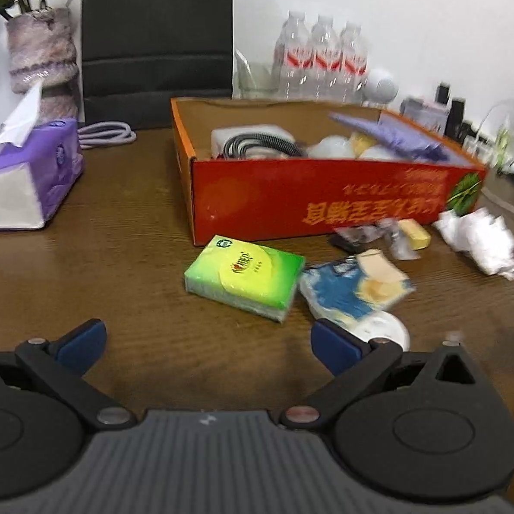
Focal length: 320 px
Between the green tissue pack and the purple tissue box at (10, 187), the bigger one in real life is the purple tissue box.
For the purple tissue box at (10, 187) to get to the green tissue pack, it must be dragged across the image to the right.
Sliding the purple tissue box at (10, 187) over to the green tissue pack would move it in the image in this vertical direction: down.
